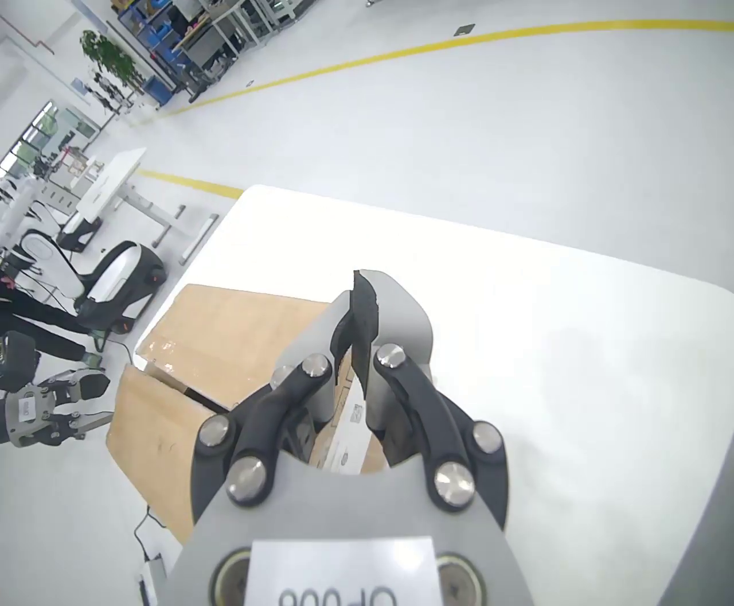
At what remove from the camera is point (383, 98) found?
1.777 m

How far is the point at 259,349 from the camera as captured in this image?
10.53 inches

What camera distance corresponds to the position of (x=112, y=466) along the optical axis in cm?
150.4

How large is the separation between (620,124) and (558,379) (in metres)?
1.329

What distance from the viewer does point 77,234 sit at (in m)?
3.129

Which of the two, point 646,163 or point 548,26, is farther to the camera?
point 548,26

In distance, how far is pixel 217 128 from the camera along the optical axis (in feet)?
10.067

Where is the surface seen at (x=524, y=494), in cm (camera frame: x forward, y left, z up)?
(25.3, -16.2, -19.6)

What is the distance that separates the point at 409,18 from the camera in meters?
2.098

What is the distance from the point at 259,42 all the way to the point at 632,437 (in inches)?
217.09

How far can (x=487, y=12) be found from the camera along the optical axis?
166.1 centimetres

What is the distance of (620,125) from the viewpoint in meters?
0.980

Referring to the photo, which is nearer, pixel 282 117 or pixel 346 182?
pixel 346 182

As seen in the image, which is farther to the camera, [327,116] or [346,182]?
[327,116]

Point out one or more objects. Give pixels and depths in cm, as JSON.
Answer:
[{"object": "white counter", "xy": [544, 344], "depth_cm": 29.7}, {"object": "brown cardboard box", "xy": [229, 337], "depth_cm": 29.5}]

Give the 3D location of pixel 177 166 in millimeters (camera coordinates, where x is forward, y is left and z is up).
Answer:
(3180, 2157, 1509)

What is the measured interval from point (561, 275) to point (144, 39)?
21.751 ft

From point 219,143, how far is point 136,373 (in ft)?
10.579
